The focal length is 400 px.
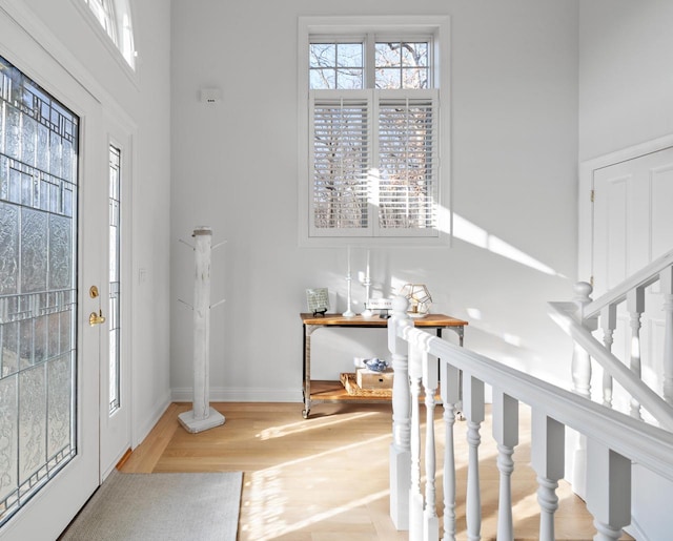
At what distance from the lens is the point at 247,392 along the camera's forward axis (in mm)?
3275

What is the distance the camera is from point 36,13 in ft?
4.71

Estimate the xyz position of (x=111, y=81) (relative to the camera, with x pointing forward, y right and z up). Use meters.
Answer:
(2.13, -1.18, 1.00)

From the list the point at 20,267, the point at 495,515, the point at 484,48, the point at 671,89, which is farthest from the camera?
the point at 484,48

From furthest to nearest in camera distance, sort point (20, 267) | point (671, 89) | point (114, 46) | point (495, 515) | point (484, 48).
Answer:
point (484, 48), point (671, 89), point (114, 46), point (495, 515), point (20, 267)

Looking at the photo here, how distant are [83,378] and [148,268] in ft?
3.48

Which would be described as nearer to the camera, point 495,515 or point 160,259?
point 495,515

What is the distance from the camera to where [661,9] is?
103 inches

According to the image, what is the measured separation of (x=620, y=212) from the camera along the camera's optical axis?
9.69 ft

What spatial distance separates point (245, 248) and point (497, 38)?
8.89 ft

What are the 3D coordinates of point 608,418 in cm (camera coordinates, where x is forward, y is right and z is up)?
(61, 41, -22)

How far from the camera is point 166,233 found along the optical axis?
318 centimetres

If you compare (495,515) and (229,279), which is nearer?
(495,515)

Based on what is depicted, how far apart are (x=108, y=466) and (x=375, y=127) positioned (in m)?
2.95

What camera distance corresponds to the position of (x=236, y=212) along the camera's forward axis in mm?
3289

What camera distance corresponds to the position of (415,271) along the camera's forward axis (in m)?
3.34

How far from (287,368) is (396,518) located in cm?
173

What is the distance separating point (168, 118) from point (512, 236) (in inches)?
116

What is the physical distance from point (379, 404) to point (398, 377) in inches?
62.4

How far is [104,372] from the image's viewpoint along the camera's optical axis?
2.06 metres

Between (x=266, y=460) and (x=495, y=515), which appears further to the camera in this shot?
(x=266, y=460)

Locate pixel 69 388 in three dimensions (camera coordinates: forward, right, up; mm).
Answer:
(1745, -1151, -508)

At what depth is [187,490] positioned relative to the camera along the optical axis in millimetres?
1980
